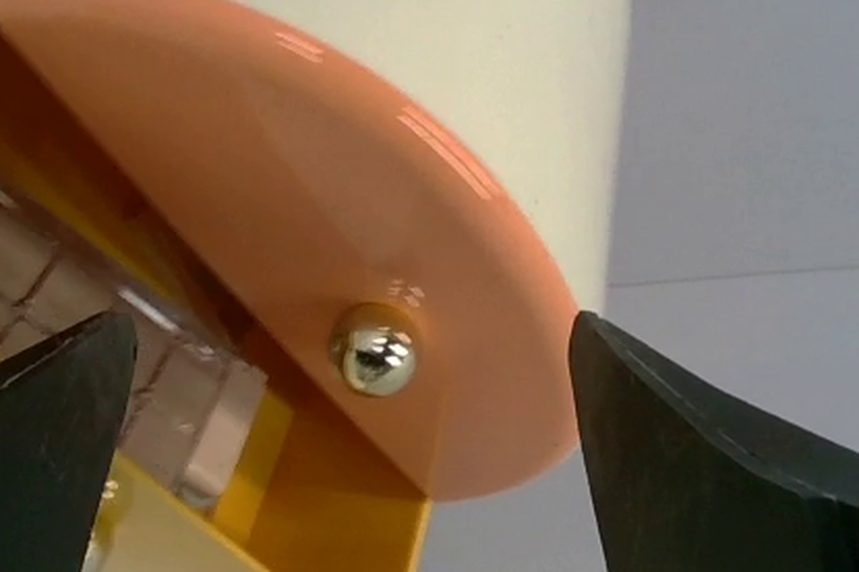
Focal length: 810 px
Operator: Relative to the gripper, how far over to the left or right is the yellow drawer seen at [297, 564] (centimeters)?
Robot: left 2.5
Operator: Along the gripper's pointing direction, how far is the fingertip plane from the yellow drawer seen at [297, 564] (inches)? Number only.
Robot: 0.5
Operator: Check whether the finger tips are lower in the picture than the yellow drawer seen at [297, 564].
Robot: no
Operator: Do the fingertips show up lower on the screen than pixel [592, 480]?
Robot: no
